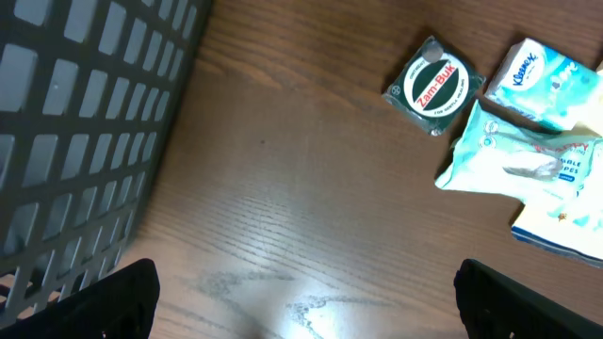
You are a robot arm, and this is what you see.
nearest to tool tip (the grey lattice basket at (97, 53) vs the wipes pack at (543, 85)):
The grey lattice basket.
